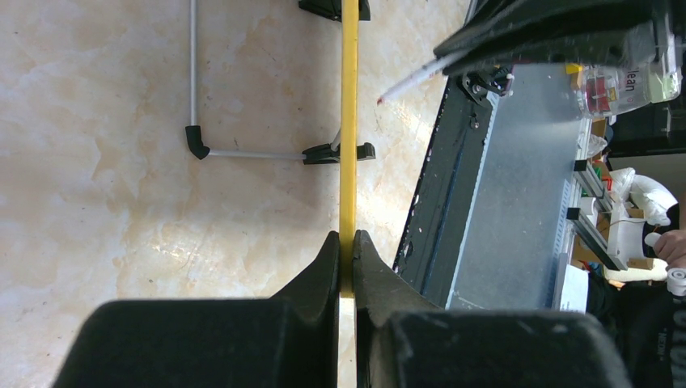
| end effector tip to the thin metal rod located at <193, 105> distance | 0.186 m. |
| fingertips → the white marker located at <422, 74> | 0.162 m. |
